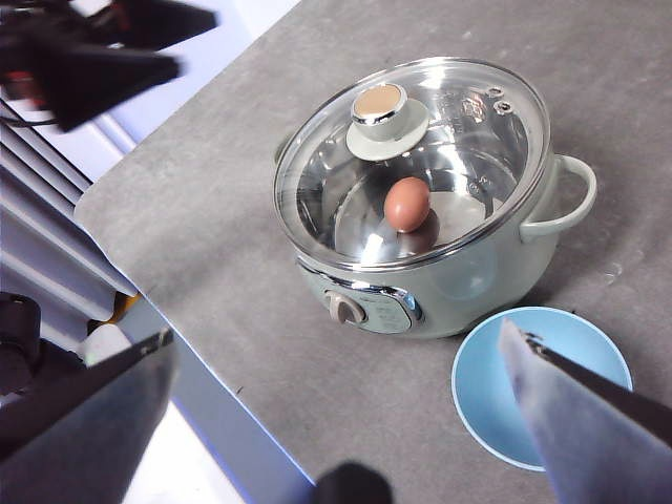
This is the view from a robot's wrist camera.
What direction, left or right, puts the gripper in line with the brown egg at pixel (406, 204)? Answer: Going by the photo, right.
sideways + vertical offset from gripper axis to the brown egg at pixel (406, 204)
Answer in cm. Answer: Go 5.7 cm right and 4.3 cm down.
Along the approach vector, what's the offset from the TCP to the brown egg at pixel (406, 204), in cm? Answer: 29.9 cm forward.
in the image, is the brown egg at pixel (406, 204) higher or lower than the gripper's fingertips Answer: In the image, the brown egg at pixel (406, 204) appears higher than the gripper's fingertips.
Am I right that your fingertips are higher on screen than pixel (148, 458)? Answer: Yes.
